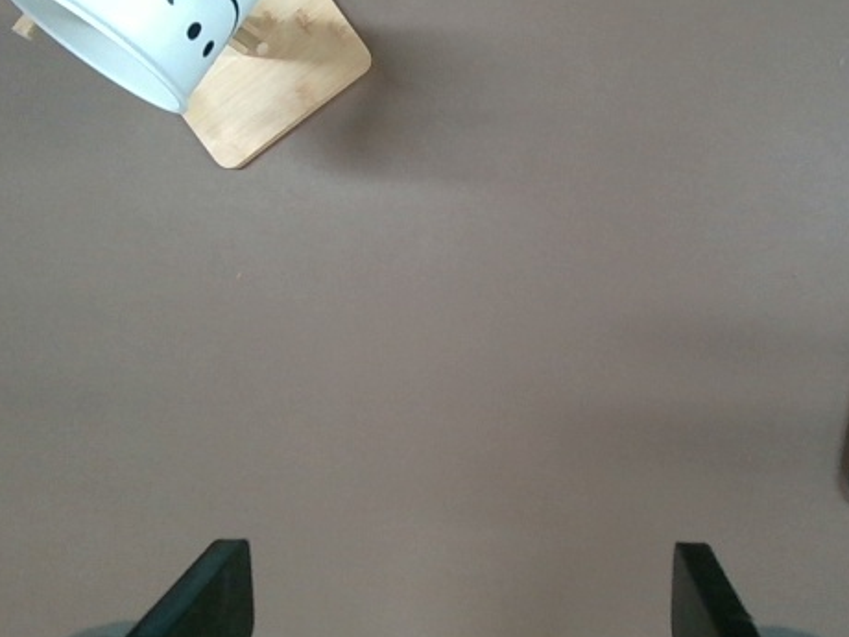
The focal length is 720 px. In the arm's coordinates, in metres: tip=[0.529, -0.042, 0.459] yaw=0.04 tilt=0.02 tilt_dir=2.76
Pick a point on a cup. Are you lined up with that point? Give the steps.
Cup: at (146, 12)
Going straight down, the gripper lands at: (508, 340)
Offset right in the image ≈ -0.153 m
Offset up in the image ≈ 0.188 m
Image right, in the arm's axes = (cos(yaw), sin(yaw)) = (cos(0.04), sin(0.04)) = (0.999, 0.040)
Image up, in the arm's axes = (-sin(yaw), cos(yaw)) = (-0.040, 0.999)
Move = offset right × image right + offset up × image up = -0.153 × (0.999, 0.040) + 0.188 × (-0.040, 0.999) = (-0.160, 0.182) m
Target = tip + move = (0.529, -0.042) + (-0.160, 0.182) = (0.369, 0.140) m
Distance to move = √((-0.160)² + 0.182²) = 0.242 m
Lined up (within 0.02 m)? 0.242 ≥ 0.02, so no
